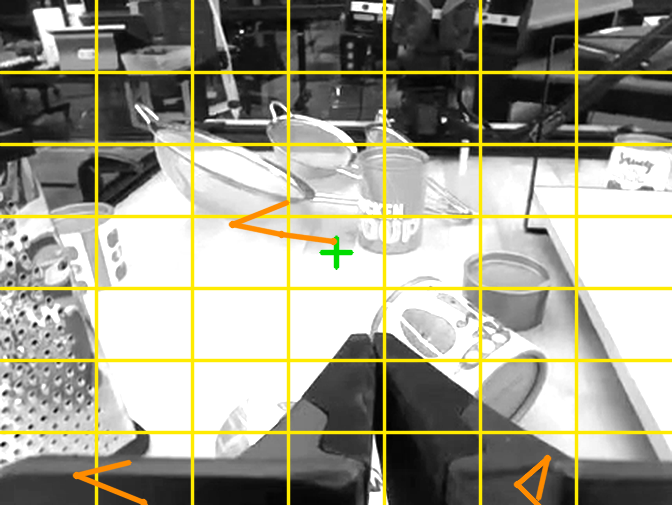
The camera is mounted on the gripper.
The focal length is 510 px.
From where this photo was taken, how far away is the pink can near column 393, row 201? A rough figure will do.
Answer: About 0.45m.
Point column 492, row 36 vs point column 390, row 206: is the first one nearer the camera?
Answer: No.
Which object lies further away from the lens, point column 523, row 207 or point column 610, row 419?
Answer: Point column 523, row 207.
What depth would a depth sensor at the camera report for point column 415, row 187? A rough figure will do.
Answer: About 0.45m.
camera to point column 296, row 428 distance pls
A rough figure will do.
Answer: About 0.06m.
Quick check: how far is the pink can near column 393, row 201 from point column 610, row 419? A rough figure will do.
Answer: About 0.24m.
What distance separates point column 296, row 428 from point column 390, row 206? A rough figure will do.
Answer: About 0.40m.
